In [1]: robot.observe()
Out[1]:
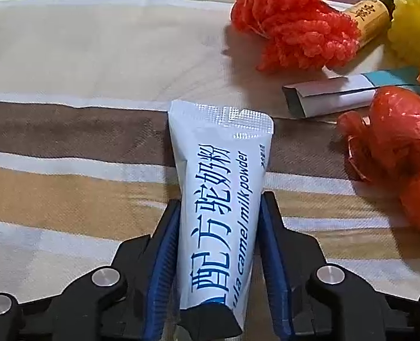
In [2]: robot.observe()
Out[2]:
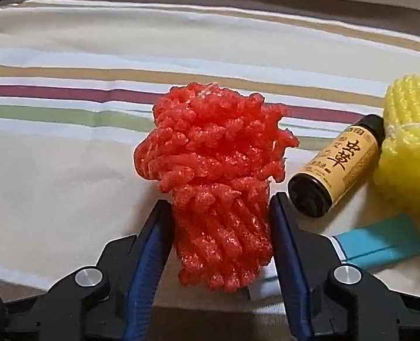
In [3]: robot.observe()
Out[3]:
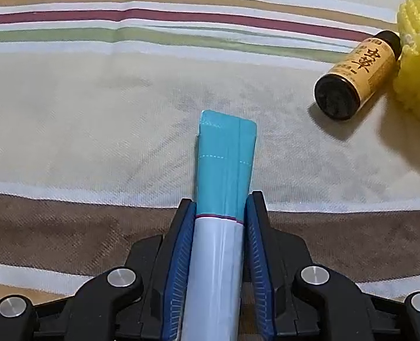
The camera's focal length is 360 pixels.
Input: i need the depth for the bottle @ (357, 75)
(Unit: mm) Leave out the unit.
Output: 149
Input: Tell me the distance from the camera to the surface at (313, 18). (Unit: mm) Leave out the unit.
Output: 207
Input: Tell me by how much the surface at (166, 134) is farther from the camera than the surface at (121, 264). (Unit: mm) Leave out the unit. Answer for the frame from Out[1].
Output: 62
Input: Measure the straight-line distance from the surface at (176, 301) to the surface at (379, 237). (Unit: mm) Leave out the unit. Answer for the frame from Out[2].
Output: 93
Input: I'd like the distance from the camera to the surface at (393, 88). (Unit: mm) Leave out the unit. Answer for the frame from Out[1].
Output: 134
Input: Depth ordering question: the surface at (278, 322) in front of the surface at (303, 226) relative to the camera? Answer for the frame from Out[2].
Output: Yes.
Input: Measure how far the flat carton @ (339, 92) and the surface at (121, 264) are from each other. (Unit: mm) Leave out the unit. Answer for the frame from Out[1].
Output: 121
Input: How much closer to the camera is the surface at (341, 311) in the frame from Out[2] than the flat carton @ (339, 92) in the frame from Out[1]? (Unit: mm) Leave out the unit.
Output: 83
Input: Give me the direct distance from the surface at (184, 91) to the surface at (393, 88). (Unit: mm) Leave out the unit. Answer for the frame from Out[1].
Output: 94
